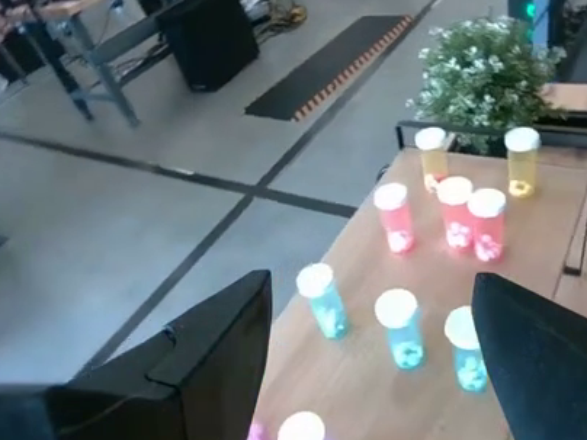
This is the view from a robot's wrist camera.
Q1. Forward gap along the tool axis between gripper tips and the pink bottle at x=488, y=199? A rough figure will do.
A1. 25 cm

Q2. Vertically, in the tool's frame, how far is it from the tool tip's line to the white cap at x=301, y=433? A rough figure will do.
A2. down by 14 cm

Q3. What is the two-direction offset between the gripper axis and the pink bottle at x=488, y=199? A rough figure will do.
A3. right by 10 cm / down by 6 cm

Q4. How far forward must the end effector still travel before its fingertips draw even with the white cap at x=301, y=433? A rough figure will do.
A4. 10 cm

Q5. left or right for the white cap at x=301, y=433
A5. left

